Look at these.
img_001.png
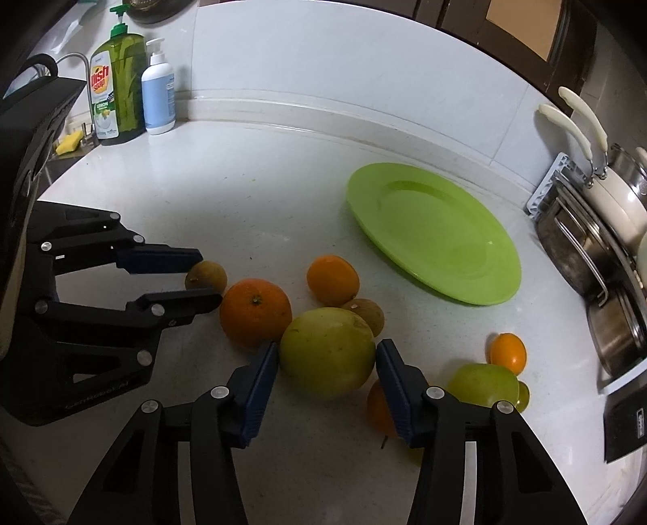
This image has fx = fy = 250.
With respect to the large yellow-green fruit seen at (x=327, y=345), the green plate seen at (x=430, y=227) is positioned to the right in the frame.
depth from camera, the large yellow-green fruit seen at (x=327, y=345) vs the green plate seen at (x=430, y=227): closer
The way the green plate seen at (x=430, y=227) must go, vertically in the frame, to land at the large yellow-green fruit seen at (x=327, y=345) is down.
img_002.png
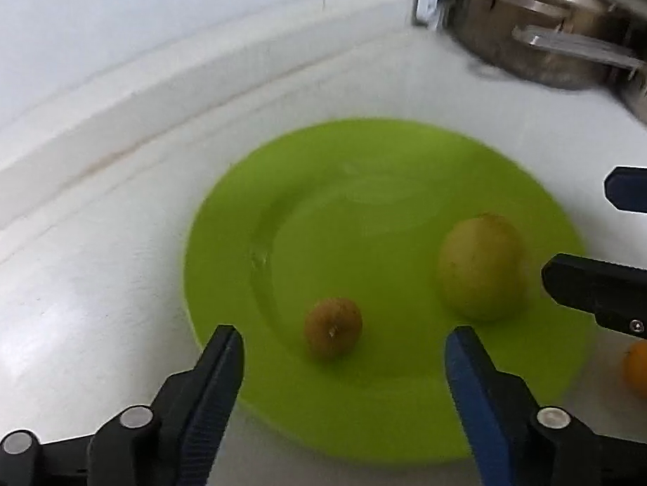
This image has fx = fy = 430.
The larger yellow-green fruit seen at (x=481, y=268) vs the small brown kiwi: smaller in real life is the small brown kiwi.
